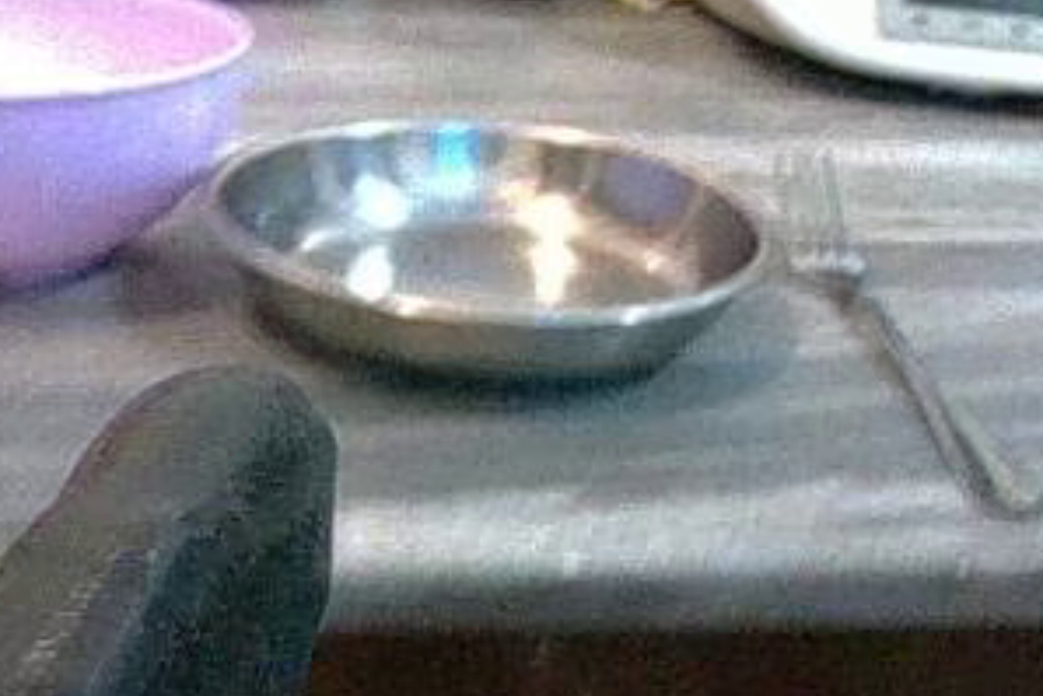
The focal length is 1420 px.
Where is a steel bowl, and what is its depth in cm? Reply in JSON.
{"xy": [449, 250], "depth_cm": 41.2}
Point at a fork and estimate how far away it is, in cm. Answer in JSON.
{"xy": [824, 257], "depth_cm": 45.8}
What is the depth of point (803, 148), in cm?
58.4
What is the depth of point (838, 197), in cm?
52.2
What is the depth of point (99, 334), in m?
0.353
